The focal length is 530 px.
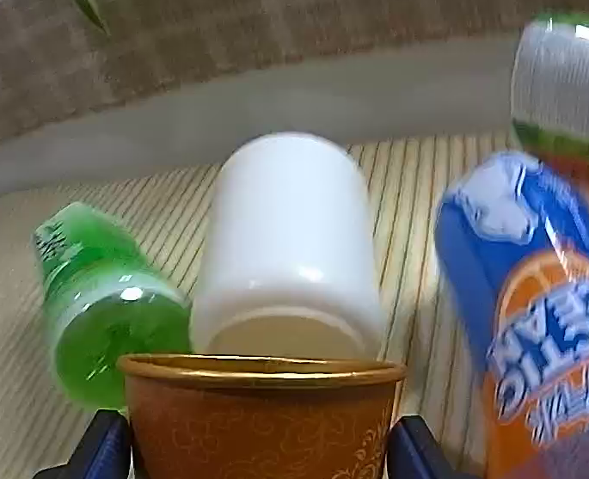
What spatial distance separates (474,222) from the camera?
18.0 centimetres

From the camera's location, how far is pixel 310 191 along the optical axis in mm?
207

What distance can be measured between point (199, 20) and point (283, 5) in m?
0.059

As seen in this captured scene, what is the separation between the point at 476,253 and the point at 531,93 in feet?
0.399

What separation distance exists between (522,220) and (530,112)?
11.2cm

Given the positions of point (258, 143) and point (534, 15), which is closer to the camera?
point (258, 143)

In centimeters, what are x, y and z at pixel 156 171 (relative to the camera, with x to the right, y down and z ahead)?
(-11.5, -5.8, 43.1)

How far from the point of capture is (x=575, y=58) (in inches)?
8.79

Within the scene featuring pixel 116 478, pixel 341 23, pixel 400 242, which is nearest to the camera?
pixel 116 478

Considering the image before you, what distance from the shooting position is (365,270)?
0.194 m

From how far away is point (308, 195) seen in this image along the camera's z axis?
0.205 meters

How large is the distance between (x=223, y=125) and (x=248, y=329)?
0.251 meters

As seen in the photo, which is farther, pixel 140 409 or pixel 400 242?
pixel 400 242

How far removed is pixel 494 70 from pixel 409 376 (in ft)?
0.710

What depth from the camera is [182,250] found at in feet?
1.050

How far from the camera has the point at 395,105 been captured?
352 mm

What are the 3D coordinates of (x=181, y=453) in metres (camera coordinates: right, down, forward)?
(-0.022, 0.042, 0.096)

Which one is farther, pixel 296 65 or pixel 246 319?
pixel 296 65

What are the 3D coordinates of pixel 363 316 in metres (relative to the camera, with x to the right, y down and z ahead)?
(0.024, 0.026, 0.178)

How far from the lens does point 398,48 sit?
323 millimetres

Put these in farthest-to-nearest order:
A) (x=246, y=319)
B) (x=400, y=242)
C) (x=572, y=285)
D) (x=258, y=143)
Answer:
(x=400, y=242)
(x=258, y=143)
(x=246, y=319)
(x=572, y=285)

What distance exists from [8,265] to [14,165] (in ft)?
0.446

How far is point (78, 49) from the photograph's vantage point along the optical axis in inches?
14.11
